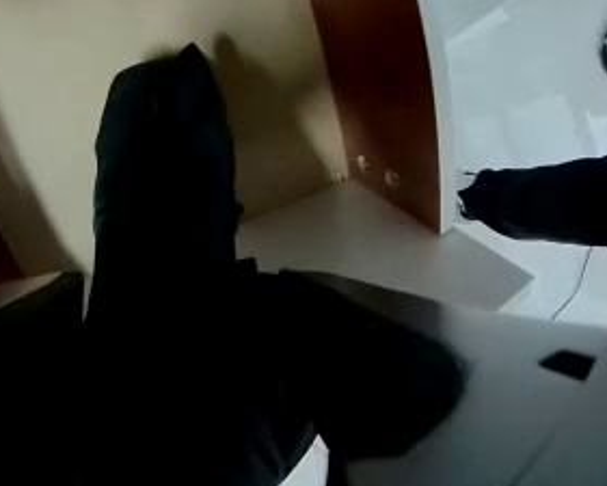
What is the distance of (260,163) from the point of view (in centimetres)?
23.2

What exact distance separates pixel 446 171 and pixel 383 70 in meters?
0.064

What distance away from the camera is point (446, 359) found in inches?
2.79

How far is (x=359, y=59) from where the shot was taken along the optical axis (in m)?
0.185

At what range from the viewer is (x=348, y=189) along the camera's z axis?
10.23 inches

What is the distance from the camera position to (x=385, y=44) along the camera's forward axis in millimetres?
160

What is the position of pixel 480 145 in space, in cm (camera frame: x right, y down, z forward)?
(19.0, -8.7, 34.3)

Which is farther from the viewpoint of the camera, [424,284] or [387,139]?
[387,139]

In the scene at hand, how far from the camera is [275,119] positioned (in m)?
0.221

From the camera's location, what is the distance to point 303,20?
0.194 meters

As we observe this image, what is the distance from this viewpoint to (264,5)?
0.176 m

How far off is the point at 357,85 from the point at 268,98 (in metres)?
0.060

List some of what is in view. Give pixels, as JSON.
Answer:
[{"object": "black folded umbrella", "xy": [165, 219]}]

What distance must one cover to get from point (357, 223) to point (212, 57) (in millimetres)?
143

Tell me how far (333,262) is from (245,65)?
0.135 meters

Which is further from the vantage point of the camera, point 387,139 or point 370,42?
point 387,139

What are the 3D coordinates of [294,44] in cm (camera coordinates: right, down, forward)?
(0.2, -13.2, 20.0)
